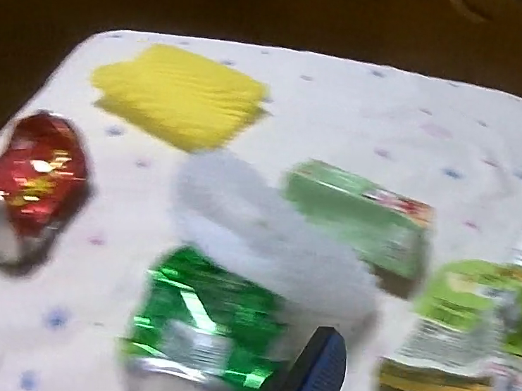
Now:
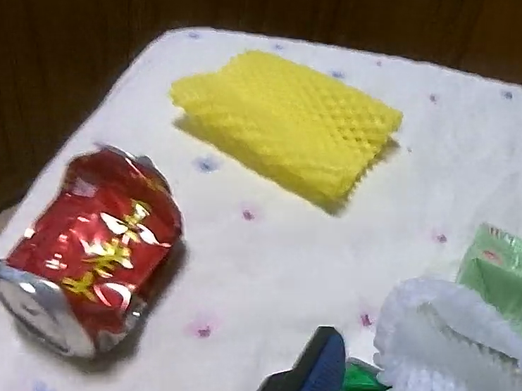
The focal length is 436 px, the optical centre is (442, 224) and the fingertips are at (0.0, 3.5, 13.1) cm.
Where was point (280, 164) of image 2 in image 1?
[167, 126]
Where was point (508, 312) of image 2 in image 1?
[317, 218]
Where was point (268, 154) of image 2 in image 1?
[159, 119]
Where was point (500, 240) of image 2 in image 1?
[322, 168]
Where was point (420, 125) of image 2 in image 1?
[289, 98]
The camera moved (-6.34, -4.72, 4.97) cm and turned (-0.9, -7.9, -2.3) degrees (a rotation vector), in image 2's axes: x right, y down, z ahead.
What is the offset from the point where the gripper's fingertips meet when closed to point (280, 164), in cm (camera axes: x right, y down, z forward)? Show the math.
In image 1: (167, 126)
Lens distortion: too large to triangulate
Depth by eye ≈ 23.6 cm
Right of the camera ≈ -9.3 cm
Down from the camera ≈ -3.4 cm
From the fingertips = (right, down, depth) - fingertips = (-9.3, -3.4, 23.6) - (0.0, 3.5, 13.1) = (-9.3, -6.9, 10.5) cm
Would the fingertips close on that exact spot? no
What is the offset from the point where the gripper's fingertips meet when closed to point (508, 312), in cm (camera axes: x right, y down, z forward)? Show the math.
In image 1: (317, 218)
Lens distortion: small
With the camera's turn undone = (317, 218) rotated by (0.9, 7.9, 2.3) degrees = (380, 208)
Shift in x = 380 - 508 = -128 px
Pixels from centre = 380 - 442 = -62 px
Depth = (focal length * move right - pixels from centre * move ahead) / shift = (436 * (-6.34) - (-62) * 4.97) / (-128) = (-2764.24 - (-308.14)) / (-128) = -2456.1 / (-128) = 19.2 cm
Right of the camera = (x - centre x) * depth / focal length = (508 - 442) * 19.2 / 436 = 2.9 cm
Down from the camera = (y - centre y) * depth / focal length = (312 - 224) * 19.2 / 436 = 3.9 cm
From the fingertips = (right, down, depth) - fingertips = (2.9, 3.9, 19.2) - (0.0, 3.5, 13.1) = (2.9, 0.4, 6.1) cm
Would the fingertips close on that exact spot? no
